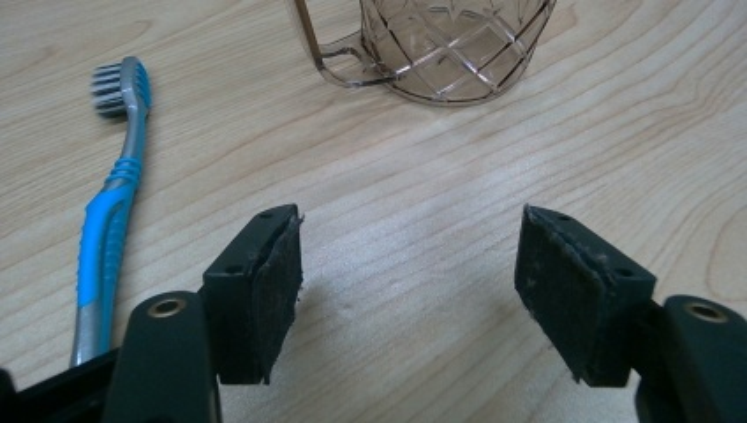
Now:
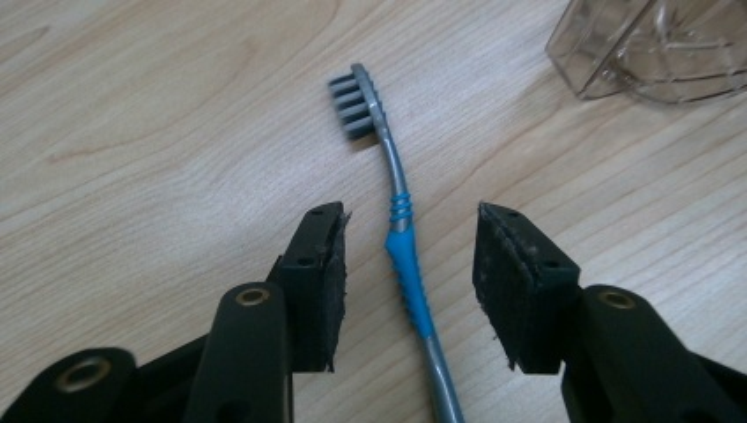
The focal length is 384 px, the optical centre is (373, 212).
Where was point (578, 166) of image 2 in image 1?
[340, 151]
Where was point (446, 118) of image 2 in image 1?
[215, 109]
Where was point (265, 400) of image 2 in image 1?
on the gripper
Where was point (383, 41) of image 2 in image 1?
[177, 52]
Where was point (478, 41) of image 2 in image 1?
[266, 55]
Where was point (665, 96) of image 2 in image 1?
[421, 87]
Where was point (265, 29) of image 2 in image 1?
[70, 40]
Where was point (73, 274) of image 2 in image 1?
out of view
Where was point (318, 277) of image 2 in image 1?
on the gripper
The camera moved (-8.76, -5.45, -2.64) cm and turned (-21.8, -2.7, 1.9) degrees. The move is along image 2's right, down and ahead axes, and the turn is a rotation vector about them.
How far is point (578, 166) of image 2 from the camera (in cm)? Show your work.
Same point in image 1: (340, 151)
Lens distortion: small
Without the rotation = (340, 151) rotated by (21.8, 2.7, -1.9) degrees = (350, -16)
Parallax in x = 350 − 578 = -228 px
Pixels from centre = 350 − 373 = -23 px
Depth = (focal length × move right − pixels from centre × move ahead) / parallax = (384 × (-8.76) − (-23) × (-2.64)) / (-228) = (-3363.84 − 60.72) / (-228) = -3424.56 / (-228) = 15.0 cm
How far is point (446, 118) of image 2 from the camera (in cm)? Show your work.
Same point in image 1: (215, 109)
Lens distortion: small
Without the rotation = (215, 109) rotated by (21.8, 2.7, -1.9) degrees = (200, -64)
Parallax in x = 200 − 446 = -246 px
Pixels from centre = 200 − 373 = -173 px
Depth = (focal length × move right − pixels from centre × move ahead) / parallax = (384 × (-8.76) − (-173) × (-2.64)) / (-246) = (-3363.84 − 456.72) / (-246) = -3820.56 / (-246) = 15.5 cm
